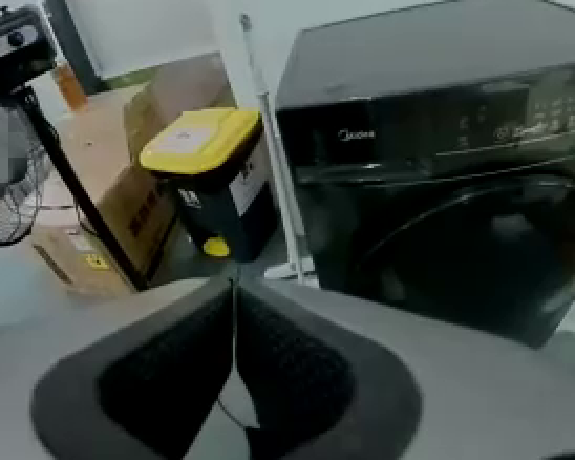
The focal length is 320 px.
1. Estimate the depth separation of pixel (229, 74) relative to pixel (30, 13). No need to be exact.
60 cm.
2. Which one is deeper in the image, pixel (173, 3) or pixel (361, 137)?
Pixel (173, 3).
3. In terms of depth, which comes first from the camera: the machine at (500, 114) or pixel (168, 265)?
The machine at (500, 114).
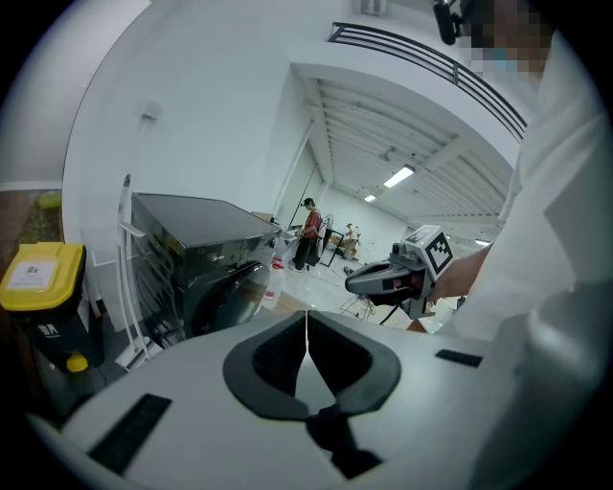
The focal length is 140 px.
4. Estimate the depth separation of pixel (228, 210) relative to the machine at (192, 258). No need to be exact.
44 cm.
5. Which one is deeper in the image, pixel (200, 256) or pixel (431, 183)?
Pixel (431, 183).
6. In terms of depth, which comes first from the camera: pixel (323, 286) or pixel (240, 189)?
Pixel (240, 189).
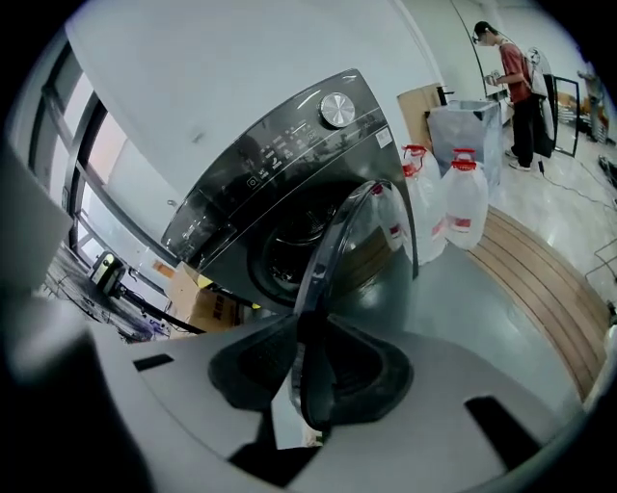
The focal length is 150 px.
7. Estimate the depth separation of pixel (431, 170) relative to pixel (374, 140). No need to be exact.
38 cm.
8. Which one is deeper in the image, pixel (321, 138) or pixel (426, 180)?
Pixel (426, 180).
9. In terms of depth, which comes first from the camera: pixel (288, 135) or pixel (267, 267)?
Pixel (288, 135).
